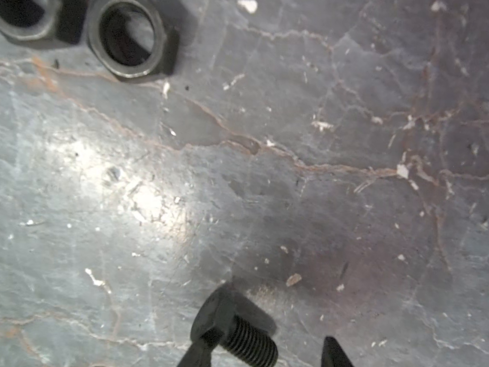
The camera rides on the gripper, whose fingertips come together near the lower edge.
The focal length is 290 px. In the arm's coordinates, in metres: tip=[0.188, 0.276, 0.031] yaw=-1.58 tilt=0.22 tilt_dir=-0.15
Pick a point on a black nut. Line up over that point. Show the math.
Black nut: at (31, 3)
Where the gripper would land: (261, 328)
Error right in the image ≈ -0.066 m
Error up in the image ≈ 0.101 m
Image right, in the arm's axes = (cos(yaw), sin(yaw)) = (cos(-1.58), sin(-1.58)) = (-0.009, -1.000)
Image up, in the arm's axes = (-sin(yaw), cos(yaw)) = (1.000, -0.009)
Move = error right × image right + error up × image up = -0.066 × (-0.009, -1.000) + 0.101 × (1.000, -0.009) = (0.102, 0.065) m
Goal = tip + move = (0.188, 0.276) + (0.102, 0.065) = (0.290, 0.341) m
Length of the move = √(0.102² + 0.065²) = 0.121 m
Lined up to begin with (within 0.02 m)? 0.121 ≥ 0.02, so no
